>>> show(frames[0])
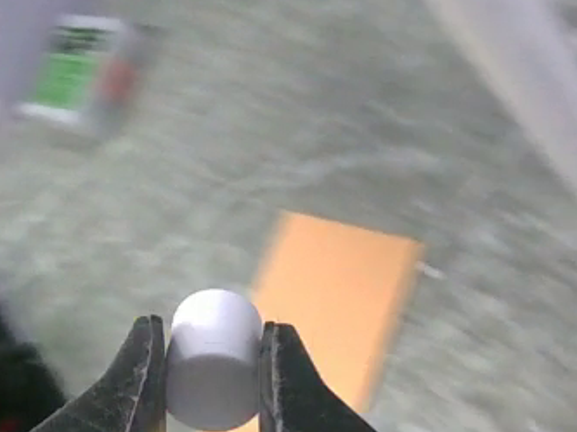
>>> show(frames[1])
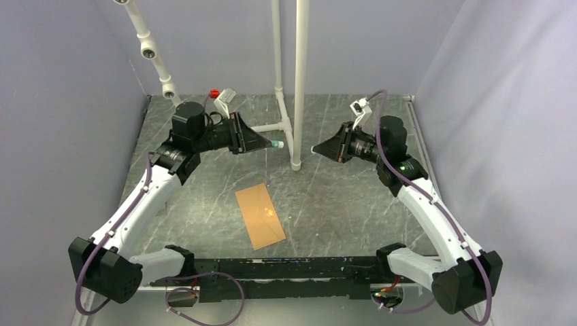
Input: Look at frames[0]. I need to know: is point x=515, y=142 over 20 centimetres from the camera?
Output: yep
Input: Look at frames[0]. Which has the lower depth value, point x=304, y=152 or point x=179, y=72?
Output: point x=304, y=152
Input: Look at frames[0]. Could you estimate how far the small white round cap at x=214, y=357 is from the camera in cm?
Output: 13.4
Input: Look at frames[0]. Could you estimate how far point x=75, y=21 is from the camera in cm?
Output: 70.5
